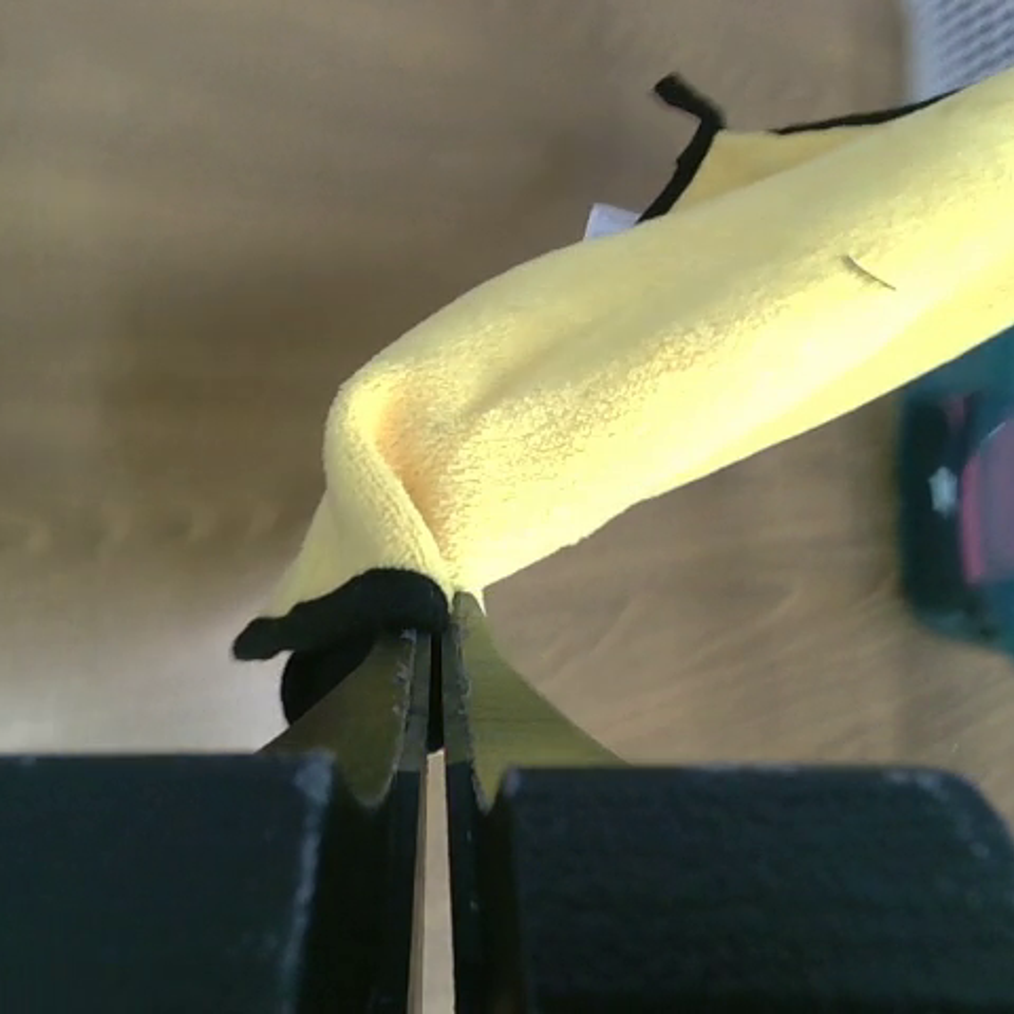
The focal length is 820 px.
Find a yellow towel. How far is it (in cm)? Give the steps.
Position in the image: (831, 263)
Opposite edges: (619, 237), (736, 460)
Apparent size = sqrt((736 - 619)^2 + (460 - 237)^2) = 252 px
Actual size ≈ 5.9 cm
Depth = focal length * actual size / apparent size = 820 * 5.9 / 252 = 19.2 cm
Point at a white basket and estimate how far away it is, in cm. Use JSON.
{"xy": [962, 41], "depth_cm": 49.9}
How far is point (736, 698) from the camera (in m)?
0.431
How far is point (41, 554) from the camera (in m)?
0.246
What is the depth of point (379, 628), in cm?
12.6
